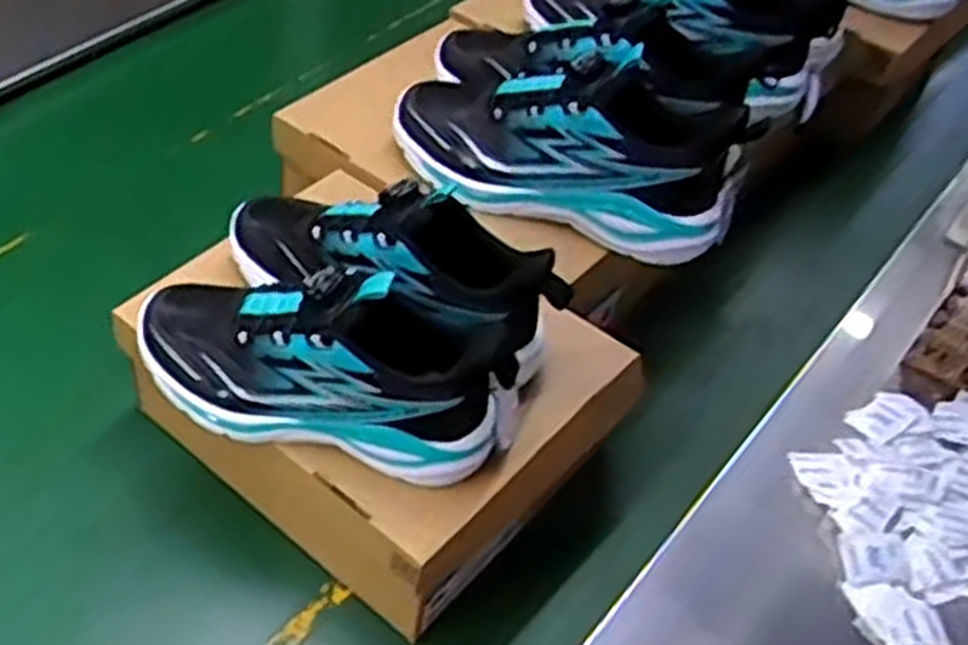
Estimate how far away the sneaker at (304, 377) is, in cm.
62.4
